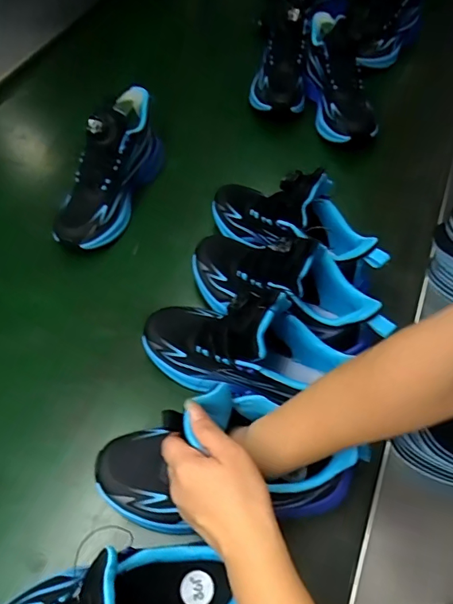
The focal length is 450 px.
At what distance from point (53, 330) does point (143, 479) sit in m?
0.24

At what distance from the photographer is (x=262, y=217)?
55.4cm

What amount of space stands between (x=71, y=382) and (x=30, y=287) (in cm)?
16.2

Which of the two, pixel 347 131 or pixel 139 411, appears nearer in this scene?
pixel 139 411

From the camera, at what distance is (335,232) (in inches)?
22.03

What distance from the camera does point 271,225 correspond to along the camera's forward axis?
53.6 cm

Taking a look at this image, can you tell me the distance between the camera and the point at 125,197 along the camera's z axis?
0.64 m

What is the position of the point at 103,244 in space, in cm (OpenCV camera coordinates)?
(-16.9, -7.9, 61.8)

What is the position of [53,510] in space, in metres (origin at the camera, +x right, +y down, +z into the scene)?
(-0.172, 0.208, 0.442)

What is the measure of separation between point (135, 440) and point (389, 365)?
26.4 cm

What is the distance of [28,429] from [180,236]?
31.9cm

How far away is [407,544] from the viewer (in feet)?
1.63

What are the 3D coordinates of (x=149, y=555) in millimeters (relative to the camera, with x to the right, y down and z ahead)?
(-58, 189, 330)

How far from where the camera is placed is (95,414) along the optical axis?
494 millimetres

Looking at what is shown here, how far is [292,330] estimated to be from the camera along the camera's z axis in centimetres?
45.1

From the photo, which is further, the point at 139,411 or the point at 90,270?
the point at 90,270

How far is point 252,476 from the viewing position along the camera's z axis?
1.019ft

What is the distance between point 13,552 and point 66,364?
19.9 cm

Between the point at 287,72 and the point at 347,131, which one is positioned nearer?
the point at 347,131

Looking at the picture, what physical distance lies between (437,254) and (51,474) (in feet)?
1.65

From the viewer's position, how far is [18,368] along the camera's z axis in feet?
1.71

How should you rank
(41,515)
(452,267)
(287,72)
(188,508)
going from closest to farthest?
1. (188,508)
2. (41,515)
3. (452,267)
4. (287,72)

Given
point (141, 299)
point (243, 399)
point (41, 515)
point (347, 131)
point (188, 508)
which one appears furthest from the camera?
point (347, 131)
